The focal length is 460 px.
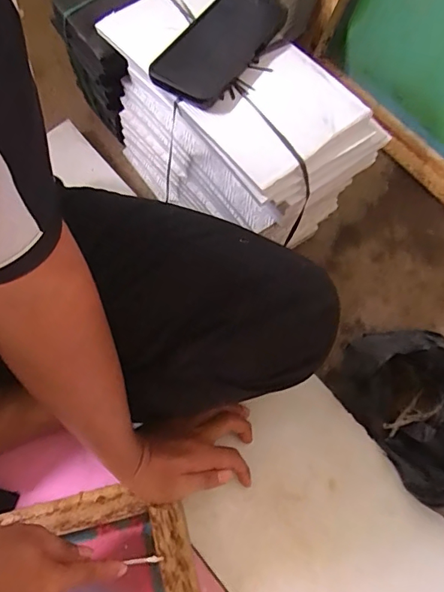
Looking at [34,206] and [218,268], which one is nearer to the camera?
[34,206]

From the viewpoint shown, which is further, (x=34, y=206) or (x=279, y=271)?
(x=279, y=271)

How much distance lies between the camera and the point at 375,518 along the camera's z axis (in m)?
0.538

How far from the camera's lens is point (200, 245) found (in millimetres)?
437

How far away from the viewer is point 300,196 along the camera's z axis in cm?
47.1

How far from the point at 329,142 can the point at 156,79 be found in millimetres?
184

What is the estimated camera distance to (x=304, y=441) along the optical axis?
1.827 feet

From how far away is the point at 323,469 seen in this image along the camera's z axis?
552 mm

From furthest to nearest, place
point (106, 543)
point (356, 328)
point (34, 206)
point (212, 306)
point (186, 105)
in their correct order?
point (356, 328)
point (106, 543)
point (186, 105)
point (212, 306)
point (34, 206)

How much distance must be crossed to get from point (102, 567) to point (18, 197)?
372 mm

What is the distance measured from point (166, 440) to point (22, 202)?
1.068ft

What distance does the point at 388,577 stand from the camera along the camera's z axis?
52.0 cm

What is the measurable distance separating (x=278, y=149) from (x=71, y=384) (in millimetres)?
291

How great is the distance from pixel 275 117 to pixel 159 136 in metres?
0.182

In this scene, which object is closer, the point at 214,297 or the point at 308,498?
the point at 214,297

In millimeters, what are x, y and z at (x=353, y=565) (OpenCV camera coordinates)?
(144, 298, 524)

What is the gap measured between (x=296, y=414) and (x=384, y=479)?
0.120m

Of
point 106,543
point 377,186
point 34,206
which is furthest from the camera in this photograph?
point 377,186

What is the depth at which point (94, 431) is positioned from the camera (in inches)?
17.05

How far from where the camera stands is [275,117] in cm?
45.7

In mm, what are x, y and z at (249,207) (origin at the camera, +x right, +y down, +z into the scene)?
(30, -102, 521)

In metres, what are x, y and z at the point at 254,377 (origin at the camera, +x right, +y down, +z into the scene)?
(0.030, 0.077, 0.437)

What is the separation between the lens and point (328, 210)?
0.612 m
